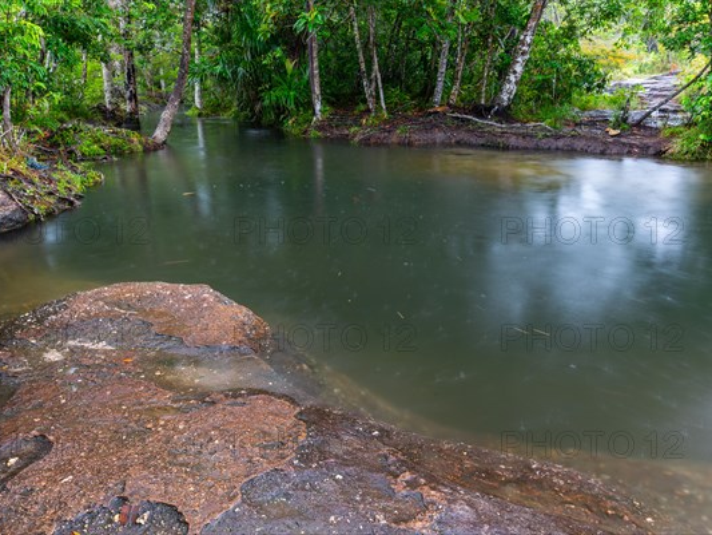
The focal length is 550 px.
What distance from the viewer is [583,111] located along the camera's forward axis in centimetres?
1386

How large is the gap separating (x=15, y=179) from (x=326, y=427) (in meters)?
6.39

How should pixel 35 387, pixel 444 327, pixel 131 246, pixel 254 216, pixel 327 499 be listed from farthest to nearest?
pixel 254 216 > pixel 131 246 > pixel 444 327 > pixel 35 387 > pixel 327 499

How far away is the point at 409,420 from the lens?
3.00 meters

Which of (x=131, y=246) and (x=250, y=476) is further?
(x=131, y=246)

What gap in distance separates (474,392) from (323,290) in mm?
1851

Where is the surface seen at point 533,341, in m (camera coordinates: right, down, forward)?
(1.25, 0.52, 3.85)

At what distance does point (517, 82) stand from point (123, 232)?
998cm

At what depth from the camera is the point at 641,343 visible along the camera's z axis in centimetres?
383

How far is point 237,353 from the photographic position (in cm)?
338

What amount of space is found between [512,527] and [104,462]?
1.55 m

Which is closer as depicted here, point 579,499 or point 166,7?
point 579,499

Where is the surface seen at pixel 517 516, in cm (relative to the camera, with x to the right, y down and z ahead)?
(59, 91, 199)

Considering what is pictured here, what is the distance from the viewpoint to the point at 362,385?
3.32 meters

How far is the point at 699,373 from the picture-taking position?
11.3 feet

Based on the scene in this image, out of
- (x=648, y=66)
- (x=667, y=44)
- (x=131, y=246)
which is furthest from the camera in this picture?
(x=648, y=66)

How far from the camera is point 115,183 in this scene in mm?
8946

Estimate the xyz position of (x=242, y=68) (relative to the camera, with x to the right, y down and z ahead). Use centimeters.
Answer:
(-319, -558, 1547)

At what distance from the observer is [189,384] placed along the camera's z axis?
2.99m

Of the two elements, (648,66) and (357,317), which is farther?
(648,66)

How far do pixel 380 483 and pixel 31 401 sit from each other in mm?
1774

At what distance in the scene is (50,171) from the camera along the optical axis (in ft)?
26.4

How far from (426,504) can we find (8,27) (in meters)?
6.83
